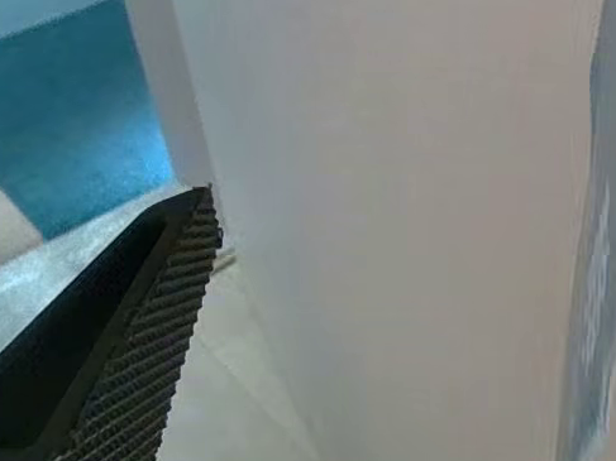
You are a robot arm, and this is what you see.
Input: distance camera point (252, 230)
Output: ~1021 millimeters
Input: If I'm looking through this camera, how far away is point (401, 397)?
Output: ~577 millimeters
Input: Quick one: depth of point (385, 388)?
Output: ~621 millimeters
